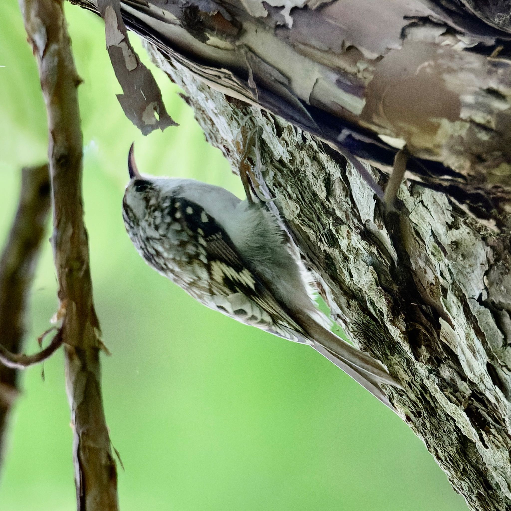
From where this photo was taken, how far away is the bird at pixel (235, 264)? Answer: 0.222 metres
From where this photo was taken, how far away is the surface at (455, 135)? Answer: 0.141 metres
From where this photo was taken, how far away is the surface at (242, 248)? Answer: 0.227 metres
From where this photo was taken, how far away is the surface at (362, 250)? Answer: 0.194 metres
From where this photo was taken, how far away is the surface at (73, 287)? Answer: 0.217 metres
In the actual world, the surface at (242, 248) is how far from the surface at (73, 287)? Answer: 0.058 metres
